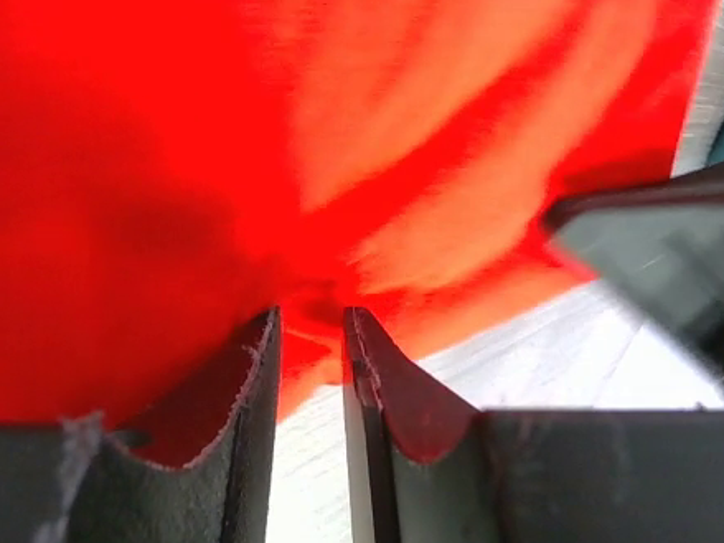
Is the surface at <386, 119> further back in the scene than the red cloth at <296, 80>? yes
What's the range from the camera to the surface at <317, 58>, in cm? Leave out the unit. 12
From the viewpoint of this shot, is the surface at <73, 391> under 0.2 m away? yes
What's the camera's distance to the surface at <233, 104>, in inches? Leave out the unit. 5
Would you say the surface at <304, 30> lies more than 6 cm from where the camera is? yes
